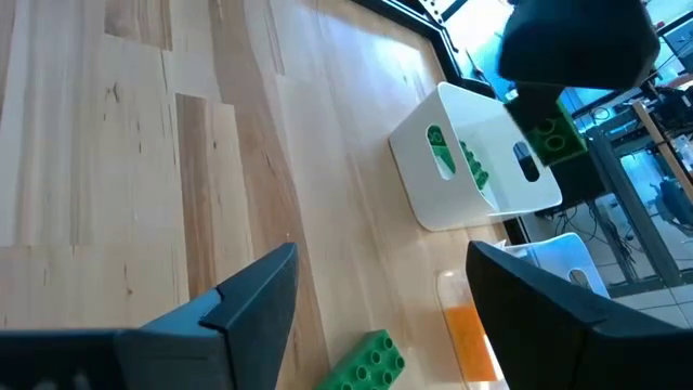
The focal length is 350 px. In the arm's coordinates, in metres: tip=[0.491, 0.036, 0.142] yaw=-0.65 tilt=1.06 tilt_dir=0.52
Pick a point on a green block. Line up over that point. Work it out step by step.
Green block: pixel (369, 368)
Going straight down, the gripper lands at: (230, 334)
Offset right in the image ≈ 0.094 m
Offset up in the image ≈ -0.014 m
Image right, in the arm's axes = (cos(yaw), sin(yaw)) = (cos(-0.65), sin(-0.65)) = (0.796, -0.605)
Image up, in the arm's axes = (-sin(yaw), cos(yaw)) = (0.605, 0.796)
Move = offset right × image right + offset up × image up = 0.094 × (0.796, -0.605) + (-0.014) × (0.605, 0.796) = (0.066, -0.068) m
Target = tip + move = (0.491, 0.036) + (0.066, -0.068) = (0.557, -0.032) m
Length of the move = √(0.066² + (-0.068)²) = 0.095 m
Already lined up (within 0.02 m)? 0.095 ≥ 0.02, so no
